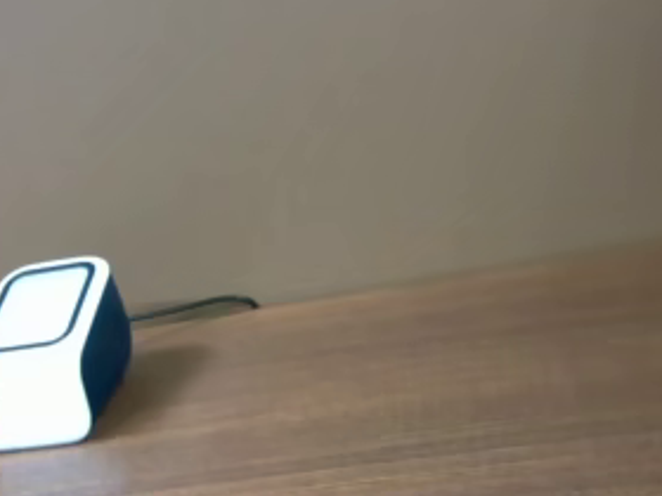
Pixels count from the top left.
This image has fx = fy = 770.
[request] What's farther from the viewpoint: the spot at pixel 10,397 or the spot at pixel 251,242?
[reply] The spot at pixel 251,242
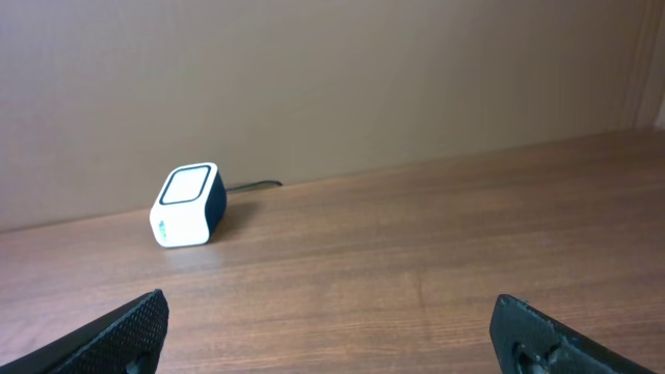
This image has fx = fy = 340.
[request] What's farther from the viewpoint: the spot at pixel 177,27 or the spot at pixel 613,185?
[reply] The spot at pixel 177,27
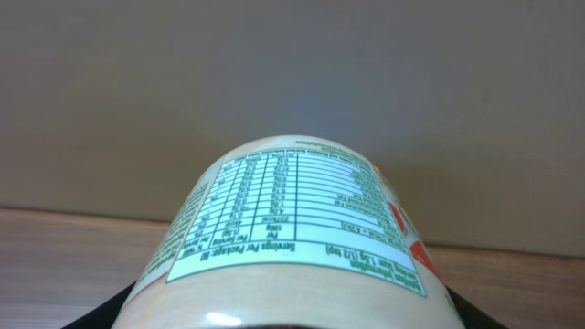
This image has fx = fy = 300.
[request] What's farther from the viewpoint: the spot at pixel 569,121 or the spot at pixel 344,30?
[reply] The spot at pixel 569,121
